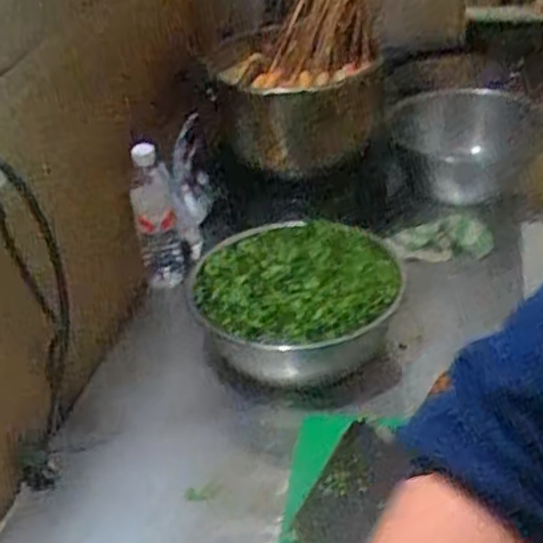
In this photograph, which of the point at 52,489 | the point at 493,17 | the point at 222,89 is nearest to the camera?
the point at 52,489

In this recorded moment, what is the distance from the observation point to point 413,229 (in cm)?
124.7

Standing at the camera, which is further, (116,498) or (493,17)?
(493,17)

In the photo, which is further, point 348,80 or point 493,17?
point 493,17

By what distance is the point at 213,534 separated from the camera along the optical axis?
2.752ft

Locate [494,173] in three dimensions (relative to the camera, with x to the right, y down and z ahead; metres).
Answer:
(0.419, -0.183, 1.396)

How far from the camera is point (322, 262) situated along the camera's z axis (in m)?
1.02

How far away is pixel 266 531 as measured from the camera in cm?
83.1

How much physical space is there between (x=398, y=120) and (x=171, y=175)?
0.41 meters

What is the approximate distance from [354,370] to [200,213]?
446 mm

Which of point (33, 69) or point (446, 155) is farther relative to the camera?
point (446, 155)

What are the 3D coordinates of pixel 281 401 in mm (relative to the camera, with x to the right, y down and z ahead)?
(13, 173, 985)

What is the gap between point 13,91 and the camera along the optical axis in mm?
844

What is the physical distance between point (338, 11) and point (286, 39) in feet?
0.31

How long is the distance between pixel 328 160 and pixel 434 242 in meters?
0.25

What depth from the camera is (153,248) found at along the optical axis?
1241 mm

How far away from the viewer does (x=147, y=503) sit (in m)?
0.87

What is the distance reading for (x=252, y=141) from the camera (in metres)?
1.25

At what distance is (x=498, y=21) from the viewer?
171.6 cm

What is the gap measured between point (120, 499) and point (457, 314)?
2.166 feet

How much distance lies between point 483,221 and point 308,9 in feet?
1.48

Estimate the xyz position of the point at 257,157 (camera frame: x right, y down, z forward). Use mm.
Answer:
(-23, -190, 1273)

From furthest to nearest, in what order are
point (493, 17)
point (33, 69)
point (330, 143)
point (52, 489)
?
point (493, 17)
point (330, 143)
point (52, 489)
point (33, 69)
